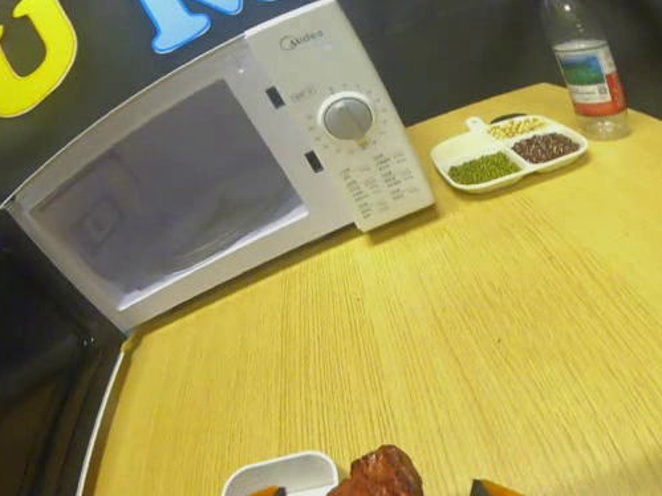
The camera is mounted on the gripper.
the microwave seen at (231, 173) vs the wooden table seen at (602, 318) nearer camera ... the wooden table
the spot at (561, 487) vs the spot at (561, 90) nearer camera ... the spot at (561, 487)
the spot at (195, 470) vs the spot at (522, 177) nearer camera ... the spot at (195, 470)
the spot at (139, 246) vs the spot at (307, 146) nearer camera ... the spot at (307, 146)
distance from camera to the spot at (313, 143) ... 0.350m
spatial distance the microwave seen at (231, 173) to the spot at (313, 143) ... 0.101m
